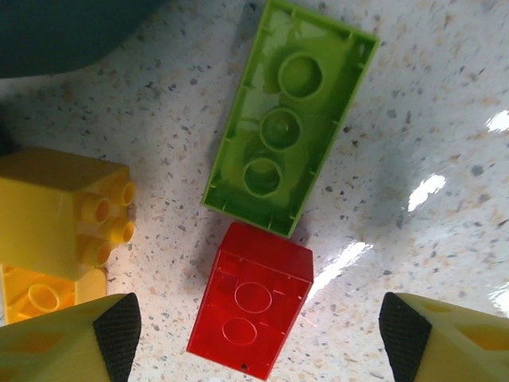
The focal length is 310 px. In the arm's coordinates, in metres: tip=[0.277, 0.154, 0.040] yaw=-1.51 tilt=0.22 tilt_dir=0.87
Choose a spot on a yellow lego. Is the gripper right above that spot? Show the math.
Yellow lego: at (64, 202)
Going straight down, the gripper lands at: (264, 293)
Error right in the picture ≈ -0.057 m
Error up in the picture ≈ 0.033 m
Picture right, in the arm's axes = (cos(yaw), sin(yaw)) = (cos(-1.51), sin(-1.51)) = (0.061, -0.998)
Picture up, in the arm's axes = (-sin(yaw), cos(yaw)) = (0.998, 0.061)
Move = error right · picture right + error up · picture up = -0.057 · (0.061, -0.998) + 0.033 · (0.998, 0.061) = (0.029, 0.059) m
Target = tip + move = (0.277, 0.154) + (0.029, 0.059) = (0.306, 0.213) m
Distance to move = √(0.029² + 0.059²) = 0.066 m
Lined up (within 0.02 m)? 0.066 ≥ 0.02, so no
